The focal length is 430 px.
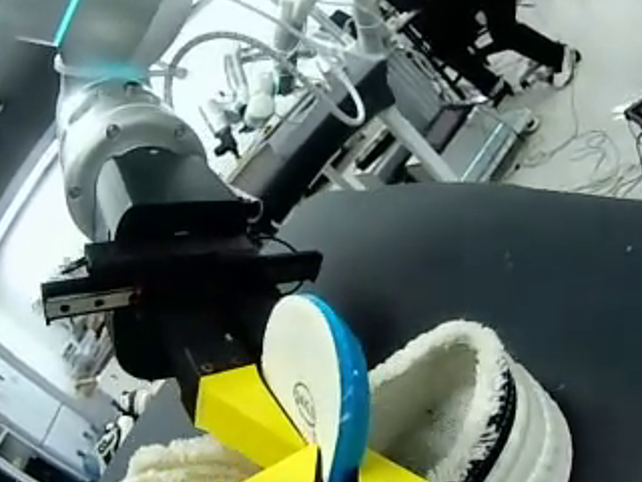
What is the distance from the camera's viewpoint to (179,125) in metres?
0.249

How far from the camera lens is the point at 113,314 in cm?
18.6

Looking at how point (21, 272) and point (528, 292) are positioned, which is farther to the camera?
point (21, 272)

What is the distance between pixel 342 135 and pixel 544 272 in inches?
45.24

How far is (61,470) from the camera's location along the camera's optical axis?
2.808 meters

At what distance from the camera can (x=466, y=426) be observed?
0.102 meters

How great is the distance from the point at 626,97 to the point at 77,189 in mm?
1915

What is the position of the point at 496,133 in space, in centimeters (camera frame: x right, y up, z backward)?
(73.6, 47.5, -166.2)

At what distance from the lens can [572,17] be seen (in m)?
2.308

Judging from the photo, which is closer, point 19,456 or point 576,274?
point 576,274

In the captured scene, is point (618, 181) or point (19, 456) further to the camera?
point (19, 456)

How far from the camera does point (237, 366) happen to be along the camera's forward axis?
5.33 inches

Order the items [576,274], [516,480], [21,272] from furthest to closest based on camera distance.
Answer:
[21,272], [576,274], [516,480]

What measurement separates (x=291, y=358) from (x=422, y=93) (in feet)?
6.258

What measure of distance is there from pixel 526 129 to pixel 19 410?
14.573 ft

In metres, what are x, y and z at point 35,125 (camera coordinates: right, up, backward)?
(-3.024, 1.326, -3.662)

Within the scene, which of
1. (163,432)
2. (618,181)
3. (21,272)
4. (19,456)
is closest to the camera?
(163,432)

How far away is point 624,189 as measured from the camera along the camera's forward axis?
110.2 centimetres

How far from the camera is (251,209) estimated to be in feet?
0.685

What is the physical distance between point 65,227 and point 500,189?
4726mm

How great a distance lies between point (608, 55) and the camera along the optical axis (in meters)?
1.674

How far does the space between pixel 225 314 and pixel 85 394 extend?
14.065 ft

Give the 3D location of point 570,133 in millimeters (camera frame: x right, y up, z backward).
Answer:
(1040, 487, -1536)
